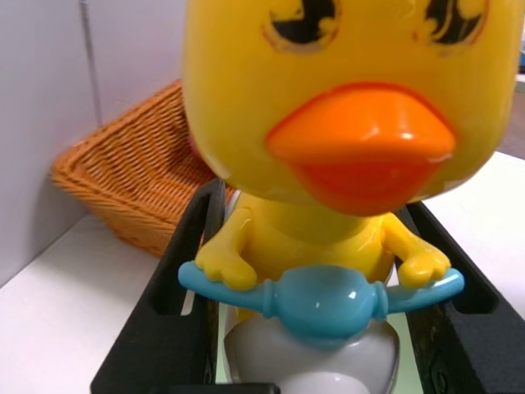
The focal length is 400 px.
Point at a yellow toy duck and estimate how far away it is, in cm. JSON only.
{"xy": [349, 73], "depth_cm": 6.4}
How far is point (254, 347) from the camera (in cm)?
9.3
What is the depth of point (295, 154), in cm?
6.8
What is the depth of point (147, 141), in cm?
44.8
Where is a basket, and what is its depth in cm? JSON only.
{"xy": [130, 170], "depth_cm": 43.0}
